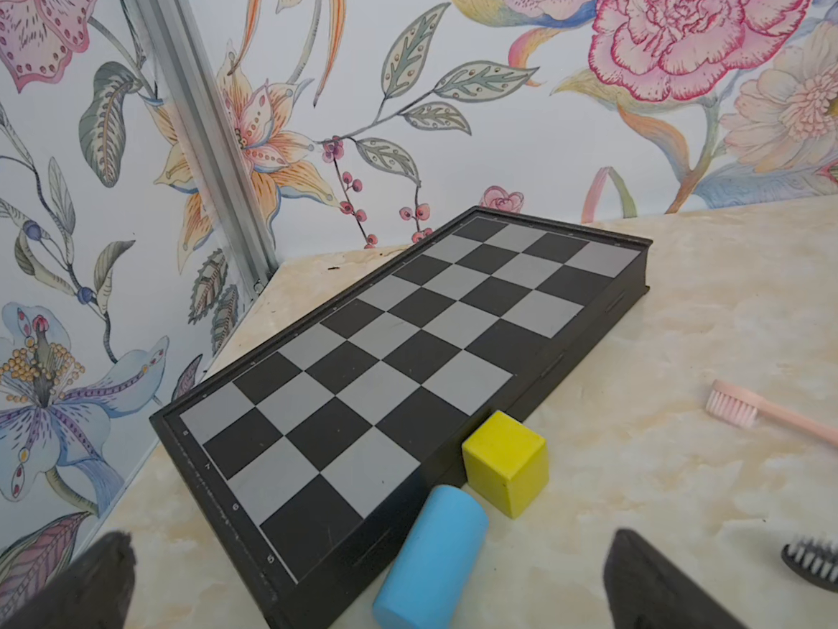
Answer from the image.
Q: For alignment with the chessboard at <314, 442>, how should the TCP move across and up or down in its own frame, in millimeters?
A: 30 millimeters to the left, then 94 millimeters down
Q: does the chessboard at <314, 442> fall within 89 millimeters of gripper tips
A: nope
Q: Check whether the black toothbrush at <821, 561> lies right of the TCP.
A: yep
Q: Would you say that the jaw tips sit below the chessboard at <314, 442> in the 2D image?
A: yep
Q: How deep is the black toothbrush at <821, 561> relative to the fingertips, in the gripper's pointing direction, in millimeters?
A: 49 millimeters
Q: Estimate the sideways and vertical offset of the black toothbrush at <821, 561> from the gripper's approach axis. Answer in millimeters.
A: 159 millimeters to the right, then 71 millimeters down
